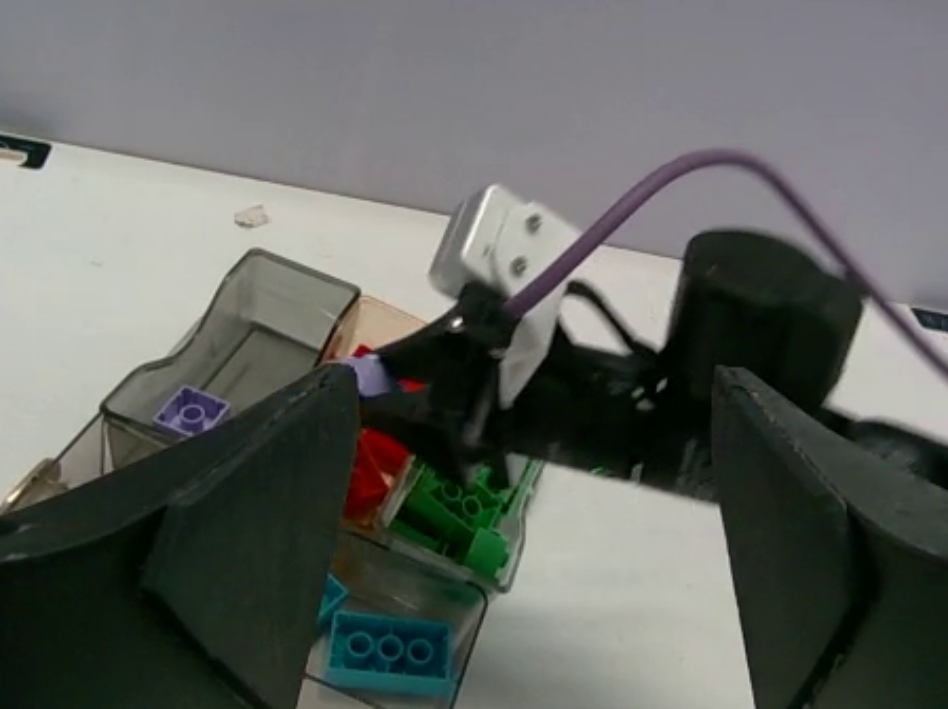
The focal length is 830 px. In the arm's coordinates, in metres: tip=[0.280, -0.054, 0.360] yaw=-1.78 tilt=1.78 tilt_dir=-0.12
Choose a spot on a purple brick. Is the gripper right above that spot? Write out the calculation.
Purple brick: pixel (193, 410)
Going straight down, the gripper lands: below the image
Offset right in the image ≈ -0.109 m
Offset up in the image ≈ 0.239 m
Image right, in the arm's axes = (cos(yaw), sin(yaw)) = (cos(-1.78), sin(-1.78)) = (-0.208, -0.978)
Image up, in the arm's axes = (-sin(yaw), cos(yaw)) = (0.978, -0.208)
Move = offset right * image right + offset up * image up = -0.109 * (-0.208, -0.978) + 0.239 * (0.978, -0.208) = (0.256, 0.057) m
Target = tip + move = (0.280, -0.054) + (0.256, 0.057) = (0.536, 0.003) m
Length of the move = sqrt(0.256^2 + 0.057^2) = 0.262 m
Lined up (within 0.02 m)? 0.262 >= 0.02, so no
